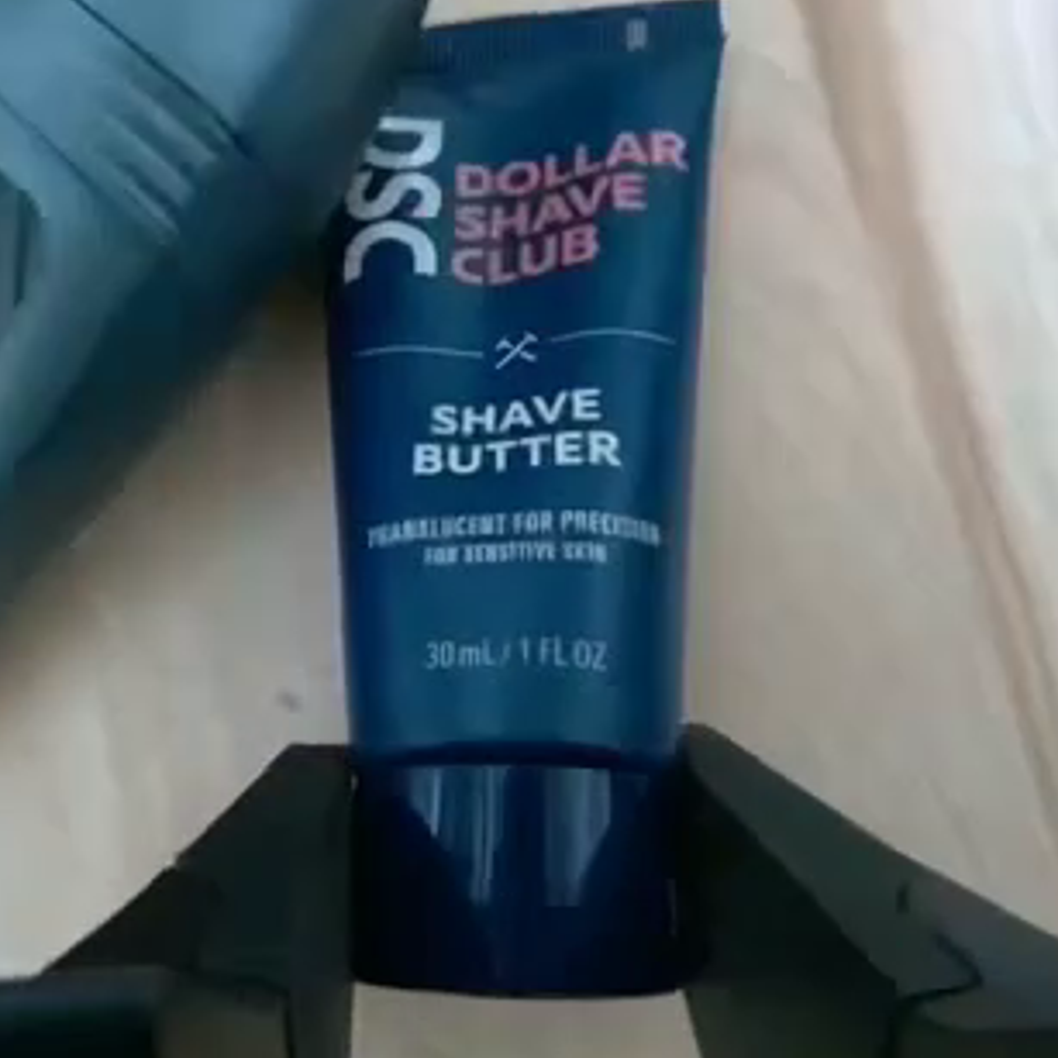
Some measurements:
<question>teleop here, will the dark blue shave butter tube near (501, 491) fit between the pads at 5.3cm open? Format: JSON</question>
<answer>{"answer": true}</answer>
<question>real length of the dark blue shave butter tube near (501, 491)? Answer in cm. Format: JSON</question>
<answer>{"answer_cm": 9.1}</answer>
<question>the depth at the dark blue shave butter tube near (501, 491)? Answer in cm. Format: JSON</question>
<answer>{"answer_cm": 10.0}</answer>
